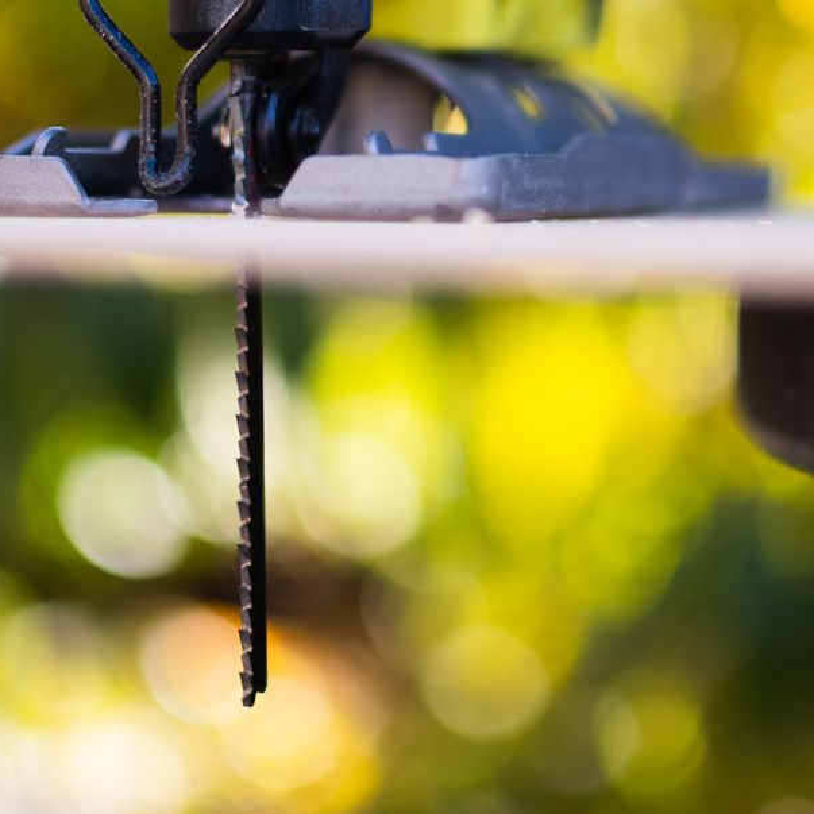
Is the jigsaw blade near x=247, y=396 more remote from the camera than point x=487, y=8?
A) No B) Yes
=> A) No
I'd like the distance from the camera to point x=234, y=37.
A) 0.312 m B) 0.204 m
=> A) 0.312 m
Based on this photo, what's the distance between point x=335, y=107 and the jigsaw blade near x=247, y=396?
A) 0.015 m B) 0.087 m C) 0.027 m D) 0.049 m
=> D) 0.049 m
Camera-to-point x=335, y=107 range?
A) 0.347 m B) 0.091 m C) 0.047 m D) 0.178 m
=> A) 0.347 m
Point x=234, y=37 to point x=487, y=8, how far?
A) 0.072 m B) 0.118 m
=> A) 0.072 m
